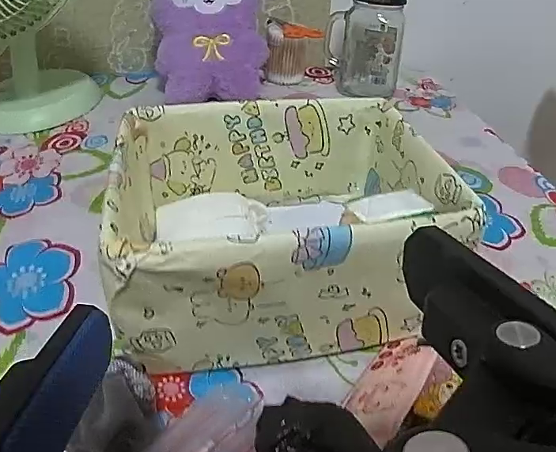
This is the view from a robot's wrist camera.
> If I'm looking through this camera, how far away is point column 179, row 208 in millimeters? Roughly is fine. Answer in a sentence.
The camera depth at point column 179, row 208 is 339 mm.
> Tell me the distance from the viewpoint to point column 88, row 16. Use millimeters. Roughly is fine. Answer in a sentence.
The distance between the lens and point column 88, row 16 is 601 mm.
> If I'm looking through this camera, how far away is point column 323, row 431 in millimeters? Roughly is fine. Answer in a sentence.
From where the picture was taken, point column 323, row 431 is about 194 mm away.
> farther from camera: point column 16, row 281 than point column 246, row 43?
no
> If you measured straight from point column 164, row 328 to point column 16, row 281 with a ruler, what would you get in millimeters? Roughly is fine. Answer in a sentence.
The vector from point column 164, row 328 to point column 16, row 281 has a length of 155 mm.
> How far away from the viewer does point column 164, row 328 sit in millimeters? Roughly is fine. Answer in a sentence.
From the look of it, point column 164, row 328 is 235 mm from the camera.
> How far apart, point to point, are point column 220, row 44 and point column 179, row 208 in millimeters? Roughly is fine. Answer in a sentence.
In the real scene, point column 220, row 44 and point column 179, row 208 are separated by 281 mm, point to point.
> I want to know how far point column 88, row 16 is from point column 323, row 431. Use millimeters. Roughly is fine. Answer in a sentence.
In the real scene, point column 88, row 16 and point column 323, row 431 are separated by 625 mm, point to point.
